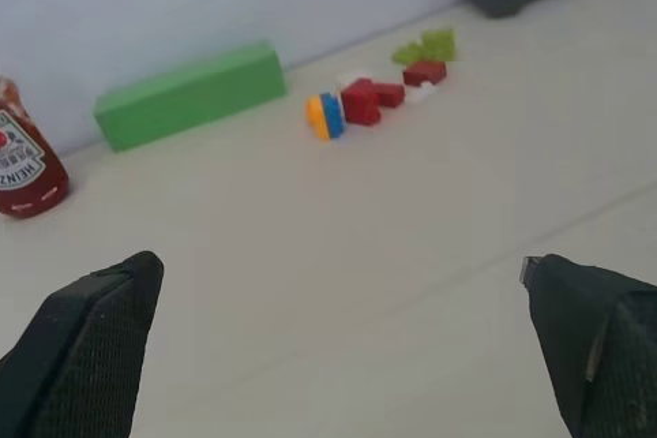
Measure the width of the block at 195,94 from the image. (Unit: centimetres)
6.4 cm
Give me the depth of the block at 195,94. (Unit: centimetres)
57.2 cm
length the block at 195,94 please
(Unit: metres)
0.204 m
